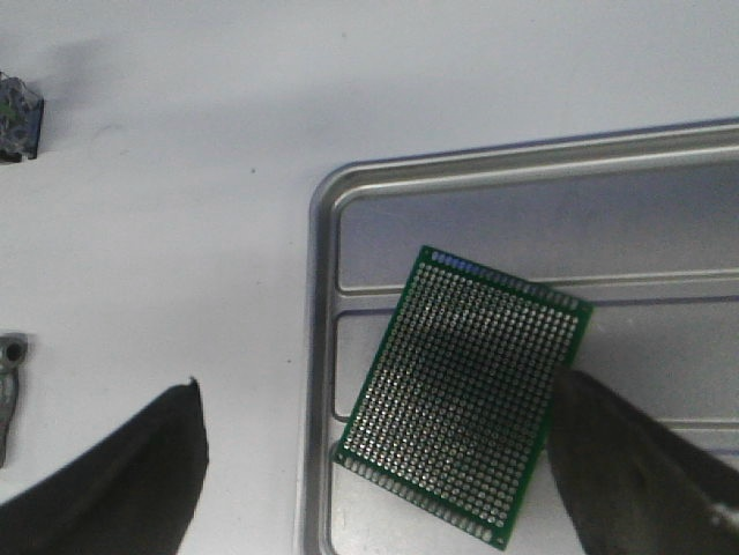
Query: Let me know the depth of point (x=243, y=337). Measure in cm. Tell me briefly.
Result: Depth: 21.9 cm.
Query: How far is point (x=729, y=427) from where the picture was taken in cm? Tell me briefly.
Result: Around 16.7 cm.
Query: Estimate how far from the lens point (x=682, y=288) is. Measure in cm. Tell me briefly.
Result: Roughly 18.1 cm from the viewpoint.
Query: Estimate depth: point (x=32, y=216). Measure in cm. Tell me briefly.
Result: Approximately 26.4 cm.
Query: Which would the camera see as farther away: point (x=240, y=208) or point (x=661, y=468)? Tell me briefly.
Result: Point (x=240, y=208) sits farther back.
